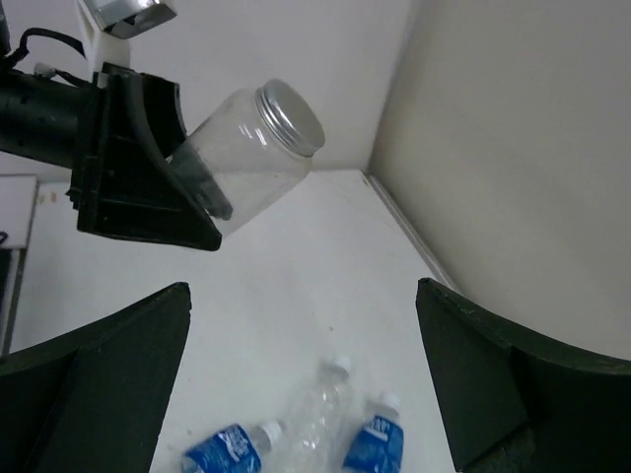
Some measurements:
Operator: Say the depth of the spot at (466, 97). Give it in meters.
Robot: about 0.73 m
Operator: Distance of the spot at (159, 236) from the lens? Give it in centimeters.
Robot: about 26 cm
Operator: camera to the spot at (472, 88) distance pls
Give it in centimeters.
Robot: about 72 cm
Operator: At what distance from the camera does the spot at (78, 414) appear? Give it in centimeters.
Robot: about 8 cm
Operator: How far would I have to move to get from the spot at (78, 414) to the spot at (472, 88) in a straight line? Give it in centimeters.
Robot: about 79 cm
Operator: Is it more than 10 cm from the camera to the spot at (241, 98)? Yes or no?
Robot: yes
